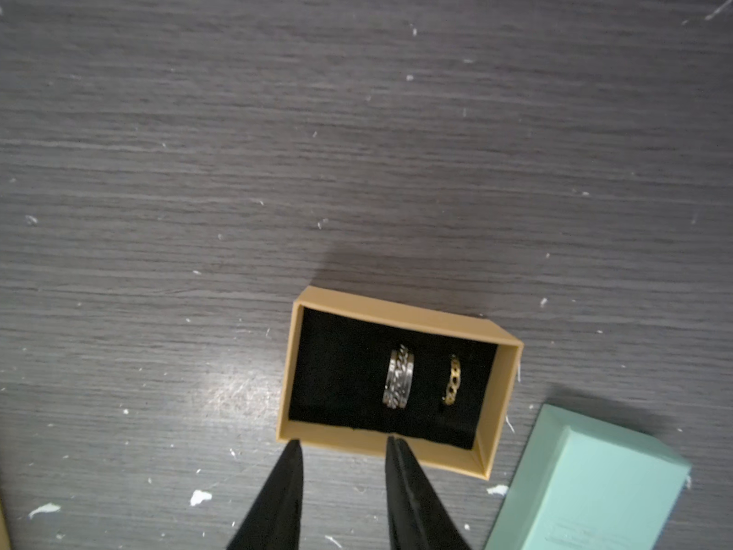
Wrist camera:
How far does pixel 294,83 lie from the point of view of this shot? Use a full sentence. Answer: The depth of pixel 294,83 is 115 millimeters.
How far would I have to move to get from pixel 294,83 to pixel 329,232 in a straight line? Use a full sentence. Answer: A string stretched from pixel 294,83 to pixel 329,232 would measure 53 millimeters.
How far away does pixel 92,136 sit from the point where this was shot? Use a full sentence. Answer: By my estimate, pixel 92,136 is 117 millimeters from the camera.
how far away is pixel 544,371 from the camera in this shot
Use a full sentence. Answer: Pixel 544,371 has a depth from the camera of 131 millimeters.
